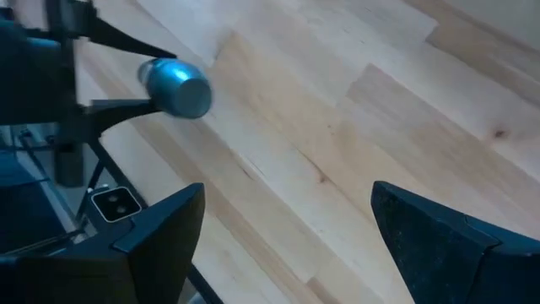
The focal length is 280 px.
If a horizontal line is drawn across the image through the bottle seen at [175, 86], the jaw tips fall below it.
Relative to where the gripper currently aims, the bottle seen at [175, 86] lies 7.9 centimetres left and 2.9 centimetres up.
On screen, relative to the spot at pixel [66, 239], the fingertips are higher.
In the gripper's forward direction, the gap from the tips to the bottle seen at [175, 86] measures 10.9 centimetres.
